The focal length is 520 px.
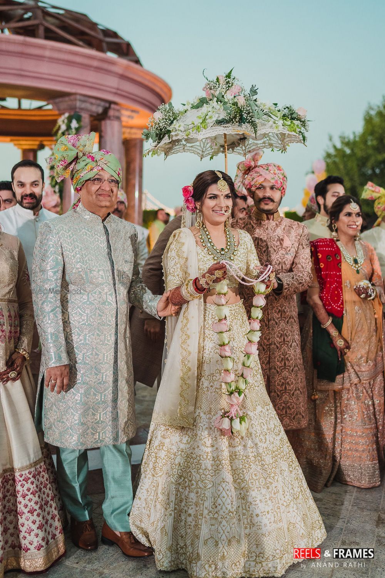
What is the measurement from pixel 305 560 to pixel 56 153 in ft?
9.21

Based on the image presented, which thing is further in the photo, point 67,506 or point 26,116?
point 26,116

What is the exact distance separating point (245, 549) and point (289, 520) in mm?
301

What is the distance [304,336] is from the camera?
14.4 feet

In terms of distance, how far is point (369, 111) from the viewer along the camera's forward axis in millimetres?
30938

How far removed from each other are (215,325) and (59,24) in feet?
30.8

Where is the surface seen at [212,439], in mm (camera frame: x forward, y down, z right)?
(2902, 836, 112)

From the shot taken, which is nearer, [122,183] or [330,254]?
[330,254]

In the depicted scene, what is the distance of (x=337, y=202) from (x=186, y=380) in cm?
216

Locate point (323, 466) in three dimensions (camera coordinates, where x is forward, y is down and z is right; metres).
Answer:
(4.14, 1.40, 1.04)

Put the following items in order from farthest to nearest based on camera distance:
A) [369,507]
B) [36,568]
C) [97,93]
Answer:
[97,93] → [369,507] → [36,568]

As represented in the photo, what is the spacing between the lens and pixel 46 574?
2879 mm

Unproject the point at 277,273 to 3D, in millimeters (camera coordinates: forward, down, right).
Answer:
(3805, -116, 619)

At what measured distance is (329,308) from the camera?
418cm

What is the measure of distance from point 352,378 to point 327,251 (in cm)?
105

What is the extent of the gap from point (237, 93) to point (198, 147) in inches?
27.2

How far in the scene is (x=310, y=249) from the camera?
14.0 feet

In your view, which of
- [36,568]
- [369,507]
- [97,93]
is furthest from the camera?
[97,93]

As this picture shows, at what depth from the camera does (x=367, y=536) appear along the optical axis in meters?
3.31

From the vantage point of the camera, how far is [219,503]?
9.11 feet

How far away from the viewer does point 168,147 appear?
11.9 feet

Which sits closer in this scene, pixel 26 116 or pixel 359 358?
pixel 359 358

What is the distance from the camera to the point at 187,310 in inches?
118
